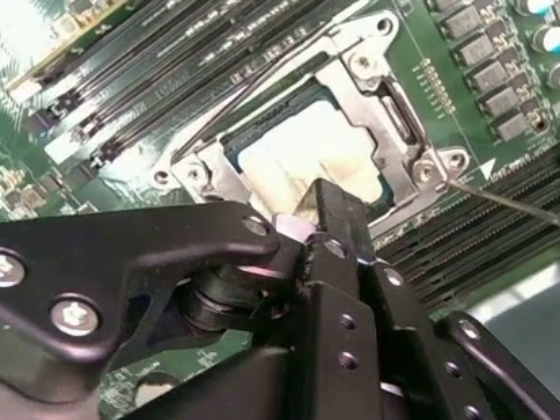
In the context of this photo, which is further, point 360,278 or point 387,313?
point 360,278

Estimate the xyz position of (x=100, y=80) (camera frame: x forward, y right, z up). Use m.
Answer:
(0.186, -0.061, 0.044)

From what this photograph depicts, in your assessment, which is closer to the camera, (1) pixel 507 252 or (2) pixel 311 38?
(2) pixel 311 38

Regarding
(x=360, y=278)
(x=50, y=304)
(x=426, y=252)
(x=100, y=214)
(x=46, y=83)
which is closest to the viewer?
(x=50, y=304)

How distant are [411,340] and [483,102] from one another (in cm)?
12.1

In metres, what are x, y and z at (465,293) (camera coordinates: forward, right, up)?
(0.226, 0.080, -0.036)

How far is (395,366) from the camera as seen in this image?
0.099m

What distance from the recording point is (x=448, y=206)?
0.696 feet

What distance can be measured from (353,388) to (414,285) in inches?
6.03

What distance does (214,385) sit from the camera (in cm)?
7.4

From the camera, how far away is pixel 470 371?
0.313 ft

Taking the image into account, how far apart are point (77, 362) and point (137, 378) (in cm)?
19.0

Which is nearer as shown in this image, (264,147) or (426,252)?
(264,147)

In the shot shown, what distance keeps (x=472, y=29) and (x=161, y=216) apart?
0.137m

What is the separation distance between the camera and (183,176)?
0.656ft

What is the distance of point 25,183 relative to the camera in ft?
0.669

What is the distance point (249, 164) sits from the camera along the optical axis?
19.4 cm

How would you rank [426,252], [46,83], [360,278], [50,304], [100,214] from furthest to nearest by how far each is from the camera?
[426,252] → [46,83] → [360,278] → [100,214] → [50,304]

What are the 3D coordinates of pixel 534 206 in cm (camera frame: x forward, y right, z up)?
(20.9, 10.1, 0.1)

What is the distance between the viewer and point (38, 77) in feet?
0.601

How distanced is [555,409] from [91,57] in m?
0.169

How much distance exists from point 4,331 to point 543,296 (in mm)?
212

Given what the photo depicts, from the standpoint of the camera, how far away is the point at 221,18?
0.180 m
